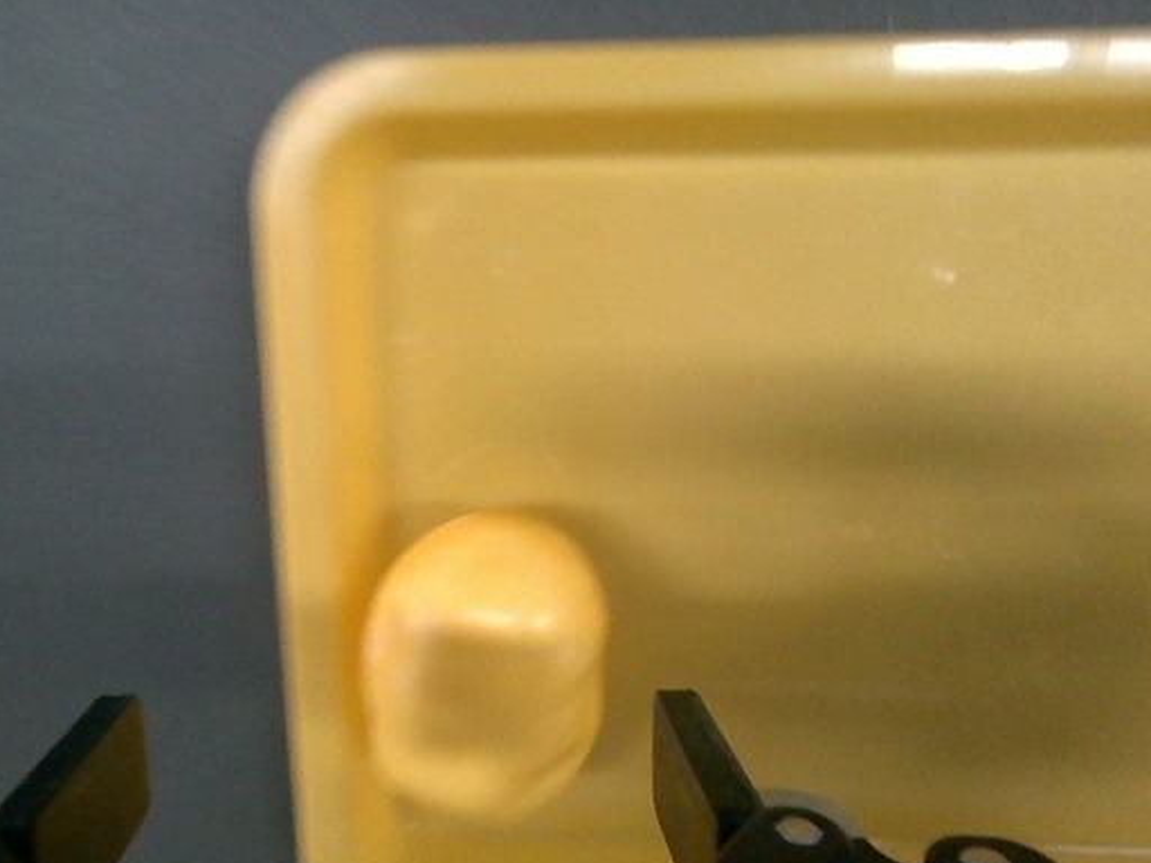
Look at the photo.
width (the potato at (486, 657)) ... 6 cm
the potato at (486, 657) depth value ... 21 cm
